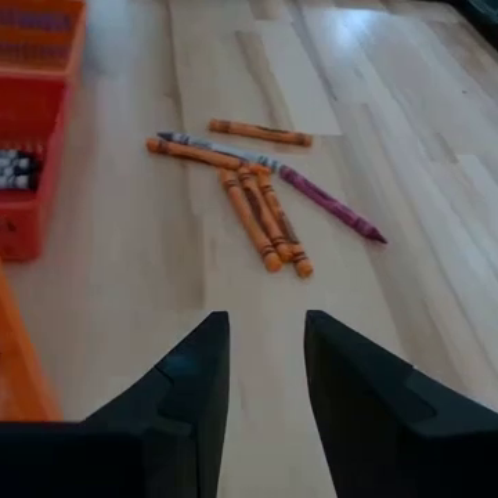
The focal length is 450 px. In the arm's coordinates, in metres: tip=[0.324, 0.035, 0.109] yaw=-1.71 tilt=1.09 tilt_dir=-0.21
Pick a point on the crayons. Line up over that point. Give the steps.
Crayons: at (252, 187)
Spot straight below the gripper: (208, 472)
Offset right in the image ~ 0.025 m
Offset up in the image ~ 0.181 m
Image right, in the arm's axes = (cos(yaw), sin(yaw)) = (cos(-1.71), sin(-1.71)) = (-0.139, -0.990)
Image up, in the arm's axes = (-sin(yaw), cos(yaw)) = (0.990, -0.139)
Move = offset right * image right + offset up * image up = 0.025 * (-0.139, -0.990) + 0.181 * (0.990, -0.139) = (0.176, -0.050) m
Goal = tip + move = (0.324, 0.035) + (0.176, -0.050) = (0.500, -0.015) m
Length of the move = sqrt(0.176**2 + (-0.050)**2) = 0.183 m
Already lined up (within 0.02 m)? 0.183 >= 0.02, so no
